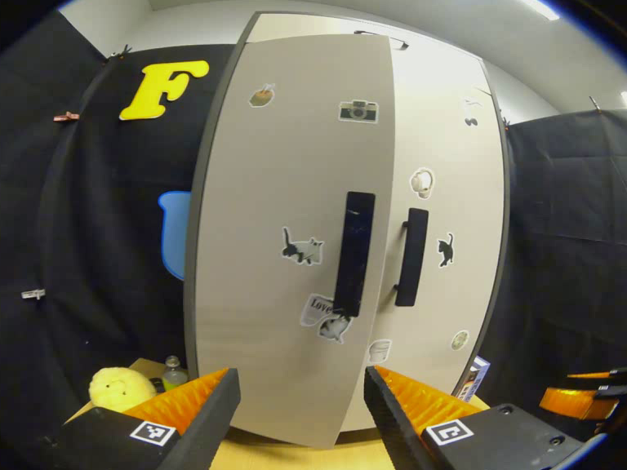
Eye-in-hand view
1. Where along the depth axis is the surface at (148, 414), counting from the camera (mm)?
69 mm
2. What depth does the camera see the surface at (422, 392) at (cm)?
9.9 cm
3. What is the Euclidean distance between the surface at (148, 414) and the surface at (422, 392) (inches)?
5.1 in
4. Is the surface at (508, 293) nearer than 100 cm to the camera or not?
yes
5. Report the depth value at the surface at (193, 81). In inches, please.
27.2 in
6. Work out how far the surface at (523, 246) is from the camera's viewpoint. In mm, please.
626 mm
